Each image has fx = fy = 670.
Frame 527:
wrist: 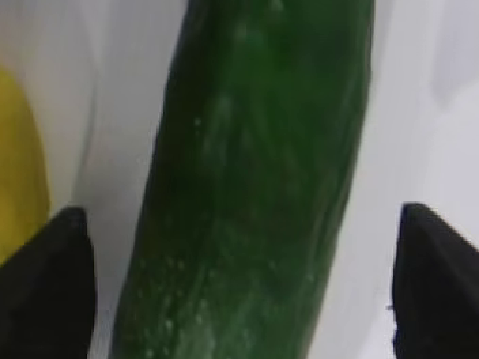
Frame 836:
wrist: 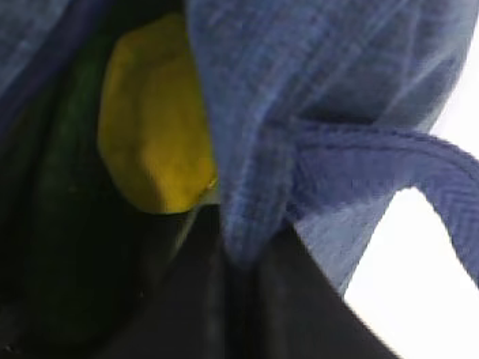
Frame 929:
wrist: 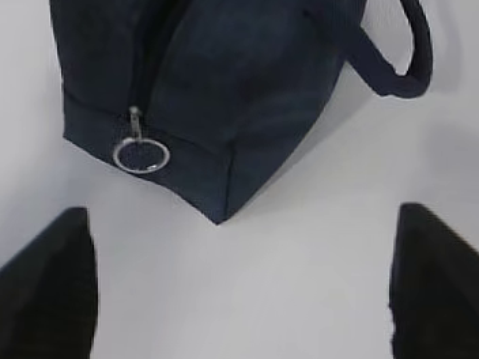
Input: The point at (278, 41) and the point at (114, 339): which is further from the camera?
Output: The point at (114, 339).
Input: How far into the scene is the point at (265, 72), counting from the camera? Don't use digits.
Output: Twenty-nine centimetres.
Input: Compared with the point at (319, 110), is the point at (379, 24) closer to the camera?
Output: No.
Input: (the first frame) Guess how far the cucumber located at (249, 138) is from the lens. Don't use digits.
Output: Twelve centimetres.
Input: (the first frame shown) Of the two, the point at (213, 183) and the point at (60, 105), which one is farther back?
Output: The point at (60, 105).
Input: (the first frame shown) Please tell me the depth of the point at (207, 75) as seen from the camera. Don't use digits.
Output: Twelve centimetres.
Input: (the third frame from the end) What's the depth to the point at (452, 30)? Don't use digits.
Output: Sixteen centimetres.
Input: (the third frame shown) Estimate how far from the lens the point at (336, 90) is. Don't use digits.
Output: Forty-seven centimetres.
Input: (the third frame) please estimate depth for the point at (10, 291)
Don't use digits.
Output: Nine centimetres.
